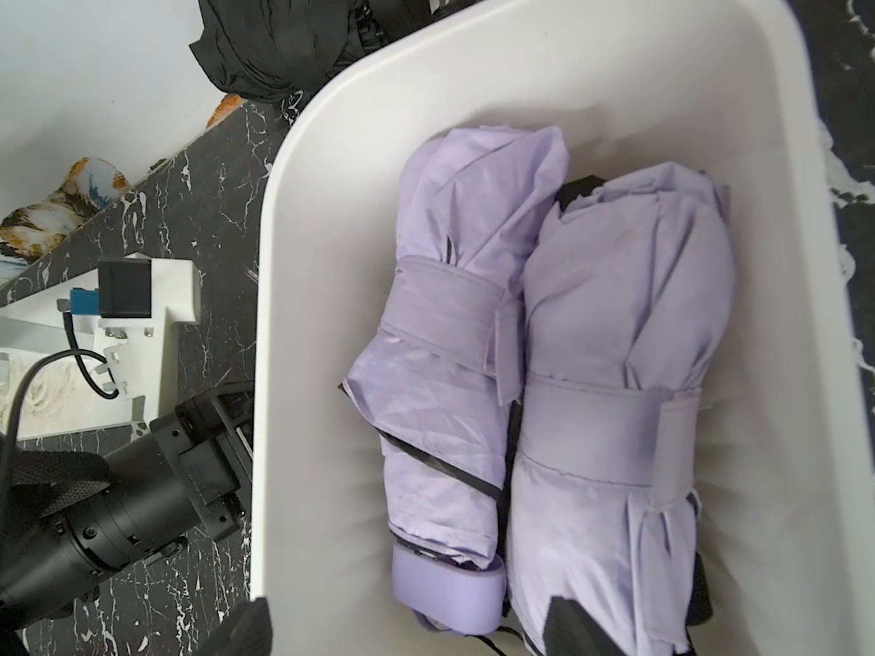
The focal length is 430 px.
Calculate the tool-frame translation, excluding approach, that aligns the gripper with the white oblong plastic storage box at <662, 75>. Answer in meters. right by 0.082 and up by 0.109
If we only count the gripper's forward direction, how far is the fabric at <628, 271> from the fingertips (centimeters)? 6.0
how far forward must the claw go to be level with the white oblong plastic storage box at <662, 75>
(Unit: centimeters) 10.6
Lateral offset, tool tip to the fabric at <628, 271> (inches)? right by 2.4
